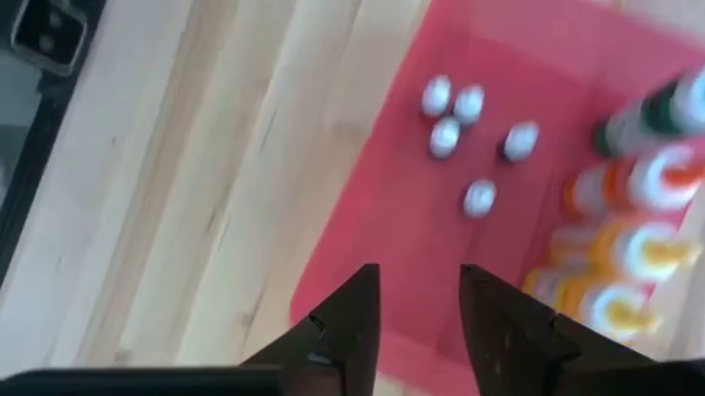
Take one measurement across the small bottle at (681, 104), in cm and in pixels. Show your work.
Actual span ≈ 3.1 cm
Opposite edges: (671, 82), (694, 134)
Span in the image = √((694 - 671)² + (134 - 82)²) = 57 px
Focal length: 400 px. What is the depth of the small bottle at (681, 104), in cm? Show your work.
Distance = focal length · actual span / span in the image = 400 · 3.1 / 57 = 21.8 cm
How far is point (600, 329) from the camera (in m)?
0.192
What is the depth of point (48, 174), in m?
0.296
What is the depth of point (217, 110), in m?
0.298
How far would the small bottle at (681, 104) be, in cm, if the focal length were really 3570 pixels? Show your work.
Distance = focal length · actual span / span in the image = 3570 · 3.1 / 57 = 194.2 cm
